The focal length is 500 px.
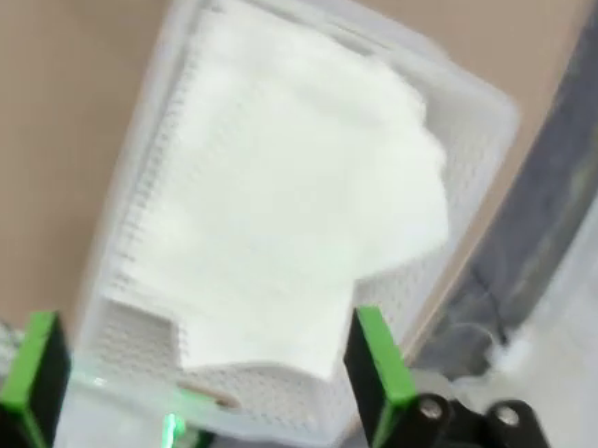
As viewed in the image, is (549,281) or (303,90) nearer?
(303,90)

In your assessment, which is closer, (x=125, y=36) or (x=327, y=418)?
(x=125, y=36)

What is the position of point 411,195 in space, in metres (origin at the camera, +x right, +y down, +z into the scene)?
(0.082, -0.020, 0.358)

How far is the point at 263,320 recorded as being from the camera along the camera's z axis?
391mm

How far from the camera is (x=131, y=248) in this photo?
0.350 m

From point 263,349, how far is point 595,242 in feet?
4.346

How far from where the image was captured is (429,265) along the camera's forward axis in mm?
329

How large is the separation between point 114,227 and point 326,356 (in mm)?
213

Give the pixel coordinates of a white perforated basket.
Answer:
(134, 205)

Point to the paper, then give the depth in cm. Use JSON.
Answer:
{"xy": [292, 179], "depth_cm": 34.9}

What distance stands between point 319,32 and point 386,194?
12.4 cm

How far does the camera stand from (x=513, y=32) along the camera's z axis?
0.340 meters

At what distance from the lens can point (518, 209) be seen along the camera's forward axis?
1.404 m

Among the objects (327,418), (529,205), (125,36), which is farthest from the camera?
(529,205)

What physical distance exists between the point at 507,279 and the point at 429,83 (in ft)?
4.303

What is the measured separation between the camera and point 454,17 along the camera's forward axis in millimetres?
331

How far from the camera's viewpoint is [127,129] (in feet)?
1.078

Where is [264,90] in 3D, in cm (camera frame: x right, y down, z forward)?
(-2.2, -8.9, 32.2)

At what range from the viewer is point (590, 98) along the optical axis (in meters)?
1.308
